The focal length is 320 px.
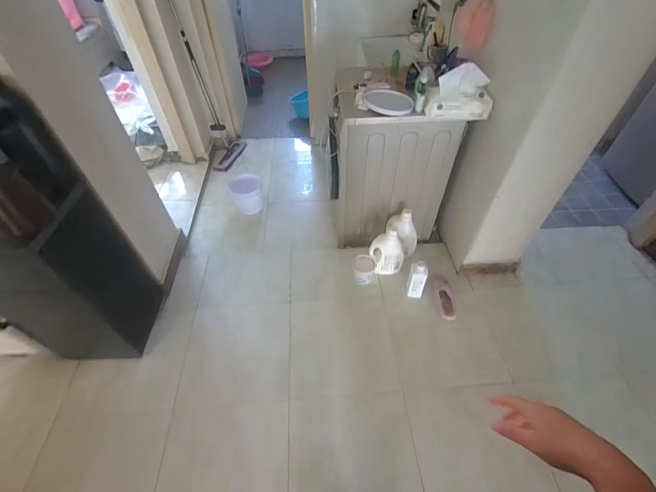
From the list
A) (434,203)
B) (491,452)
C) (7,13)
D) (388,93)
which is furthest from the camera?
(434,203)

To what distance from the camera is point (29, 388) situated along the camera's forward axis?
1.448 metres

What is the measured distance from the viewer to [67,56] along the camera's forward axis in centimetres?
112.2

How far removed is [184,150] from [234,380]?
5.667 feet

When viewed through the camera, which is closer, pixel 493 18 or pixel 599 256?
pixel 493 18

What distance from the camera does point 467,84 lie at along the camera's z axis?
129.1 cm

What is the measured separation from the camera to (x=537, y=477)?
43.68 inches

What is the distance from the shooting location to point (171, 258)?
186.3 cm

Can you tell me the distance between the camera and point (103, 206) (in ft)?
4.391

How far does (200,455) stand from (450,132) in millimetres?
1726

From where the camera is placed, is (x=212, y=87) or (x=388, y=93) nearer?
(x=388, y=93)

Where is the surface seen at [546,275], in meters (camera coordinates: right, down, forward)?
(1.213, 0.164, 1.801)

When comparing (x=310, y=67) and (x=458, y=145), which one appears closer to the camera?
(x=458, y=145)

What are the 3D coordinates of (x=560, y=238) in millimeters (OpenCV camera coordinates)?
(1316, -41, 1836)

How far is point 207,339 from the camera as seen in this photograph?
5.319ft

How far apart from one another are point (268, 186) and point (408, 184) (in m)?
1.125

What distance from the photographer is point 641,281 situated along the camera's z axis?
68.37 inches

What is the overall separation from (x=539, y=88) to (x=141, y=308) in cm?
189.1

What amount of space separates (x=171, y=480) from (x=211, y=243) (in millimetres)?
1210

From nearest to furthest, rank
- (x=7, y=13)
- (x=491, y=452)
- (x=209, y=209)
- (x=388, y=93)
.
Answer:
(x=7, y=13) → (x=491, y=452) → (x=388, y=93) → (x=209, y=209)

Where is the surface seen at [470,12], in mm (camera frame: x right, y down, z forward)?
(583, -958, 1328)

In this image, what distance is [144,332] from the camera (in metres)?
1.581

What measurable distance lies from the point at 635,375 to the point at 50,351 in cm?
256.6
